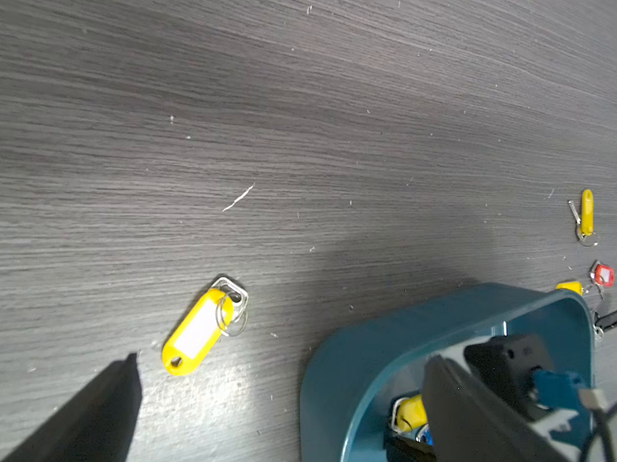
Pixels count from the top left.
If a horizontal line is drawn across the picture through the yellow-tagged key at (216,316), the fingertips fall below it.
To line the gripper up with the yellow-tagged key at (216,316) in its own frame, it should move 1.3 inches to the left and 2.2 inches down.
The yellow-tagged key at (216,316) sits 4.0 inches from the gripper's fingertips.
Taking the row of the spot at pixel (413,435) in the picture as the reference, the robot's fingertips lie above it.
